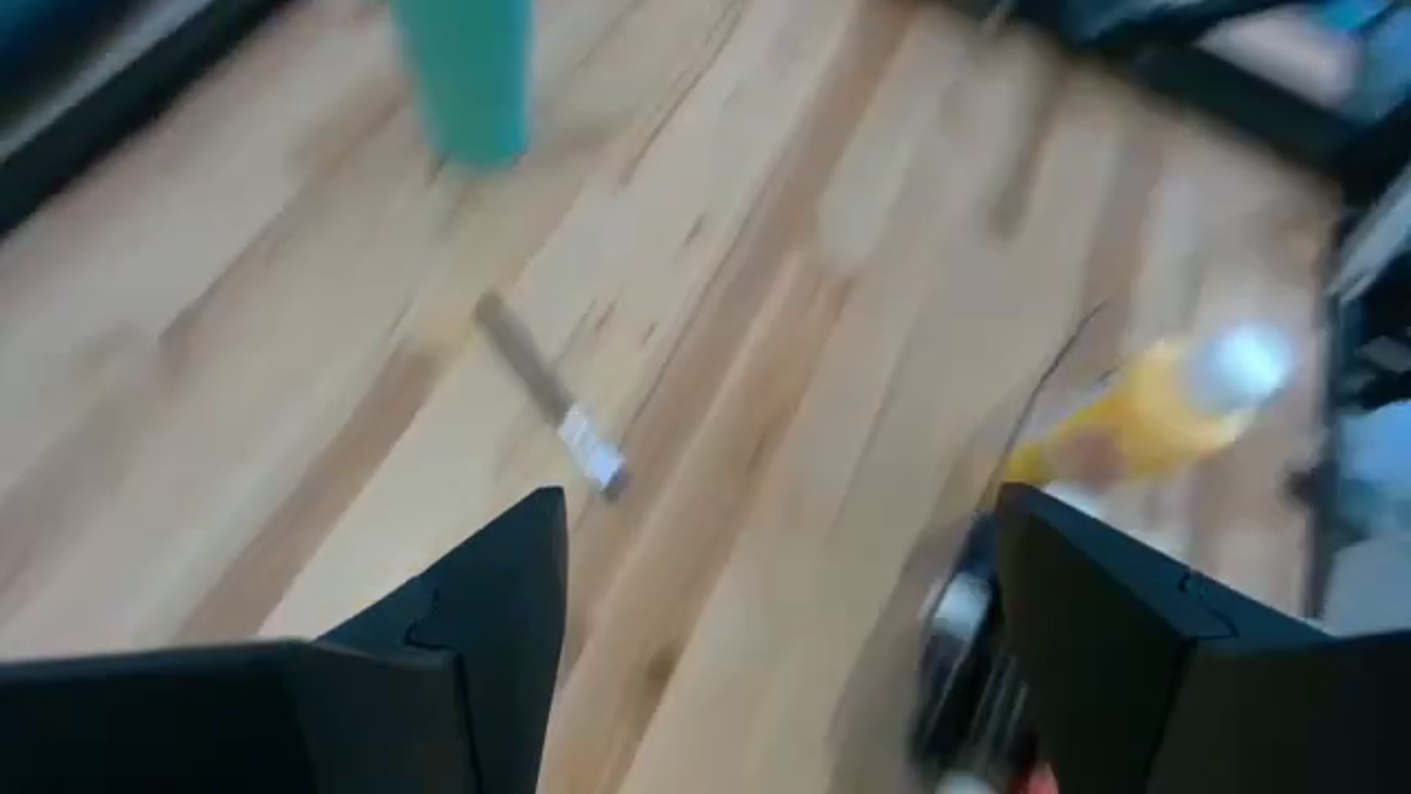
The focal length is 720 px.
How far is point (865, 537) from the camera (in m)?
0.389
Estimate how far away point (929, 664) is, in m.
0.338
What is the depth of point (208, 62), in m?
0.425
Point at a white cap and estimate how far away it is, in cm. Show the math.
Pixel: (1242, 362)
Edge pixels: (1229, 330), (1249, 409)
Apparent size = √((1249 - 1229)² + (409 - 330)²) = 81 px
Physical size ≈ 3.1 cm
Depth = focal length × physical size / apparent size = 720 × 3.1 / 81 = 27.6 cm
